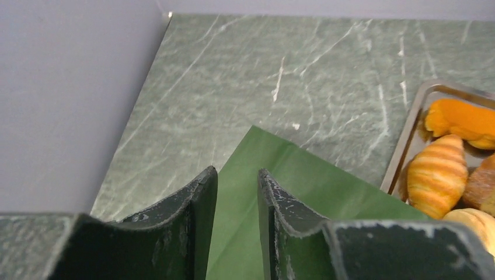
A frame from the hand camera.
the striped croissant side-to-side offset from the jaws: 10.3 inches right
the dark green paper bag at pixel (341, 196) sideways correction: 4.2 inches right
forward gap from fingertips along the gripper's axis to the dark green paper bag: 1.7 inches
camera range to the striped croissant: 13.2 inches
